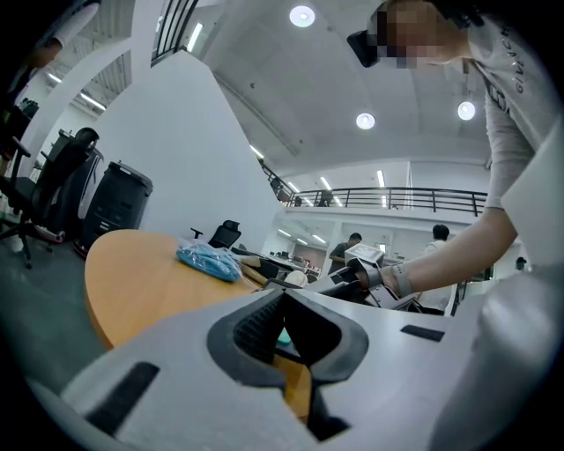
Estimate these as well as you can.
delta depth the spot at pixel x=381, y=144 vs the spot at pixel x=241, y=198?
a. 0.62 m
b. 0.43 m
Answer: b. 0.43 m
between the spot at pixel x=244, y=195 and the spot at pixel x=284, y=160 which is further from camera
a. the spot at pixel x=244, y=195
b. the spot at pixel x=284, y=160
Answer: b. the spot at pixel x=284, y=160
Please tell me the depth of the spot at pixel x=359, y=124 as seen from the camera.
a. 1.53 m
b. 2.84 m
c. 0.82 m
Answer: b. 2.84 m
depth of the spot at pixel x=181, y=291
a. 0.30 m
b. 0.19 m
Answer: b. 0.19 m
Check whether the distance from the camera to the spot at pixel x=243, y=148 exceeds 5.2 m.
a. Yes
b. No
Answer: b. No
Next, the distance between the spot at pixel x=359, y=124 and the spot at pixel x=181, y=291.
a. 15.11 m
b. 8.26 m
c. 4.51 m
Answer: c. 4.51 m
